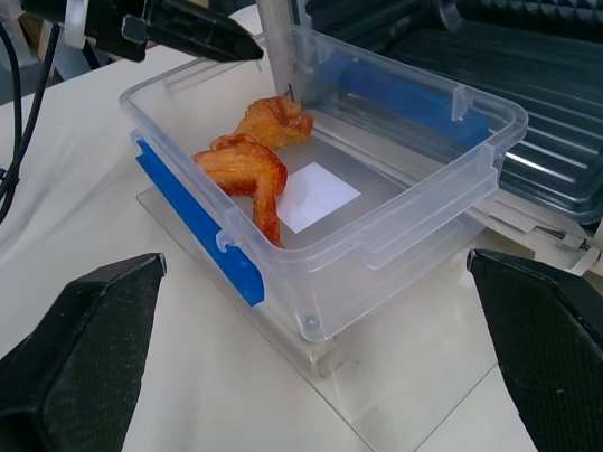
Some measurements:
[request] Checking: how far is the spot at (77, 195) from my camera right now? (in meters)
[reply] 0.38
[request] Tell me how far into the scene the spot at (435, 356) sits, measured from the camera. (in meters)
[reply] 0.23
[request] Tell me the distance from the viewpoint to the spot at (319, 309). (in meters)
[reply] 0.19
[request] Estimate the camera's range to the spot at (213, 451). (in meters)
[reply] 0.21
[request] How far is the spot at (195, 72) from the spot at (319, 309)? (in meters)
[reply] 0.19
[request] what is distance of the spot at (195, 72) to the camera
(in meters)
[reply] 0.30
